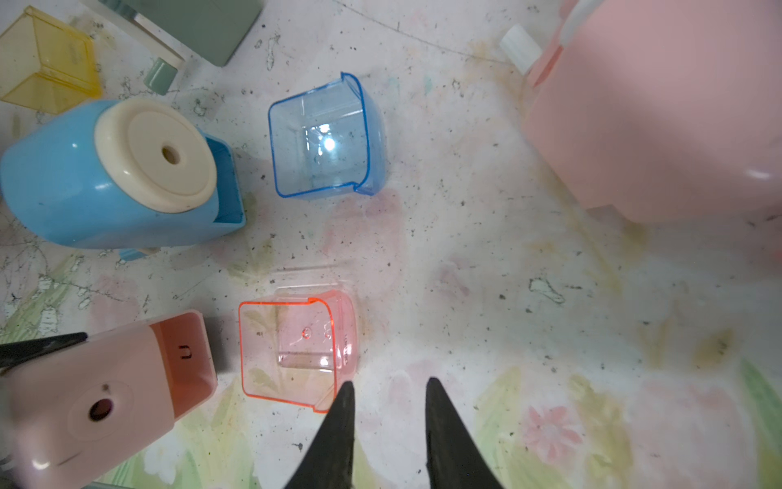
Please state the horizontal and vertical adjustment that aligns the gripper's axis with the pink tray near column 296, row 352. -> Left 6.1 cm, down 5.4 cm.
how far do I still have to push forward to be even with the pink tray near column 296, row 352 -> Approx. 6.7 cm.
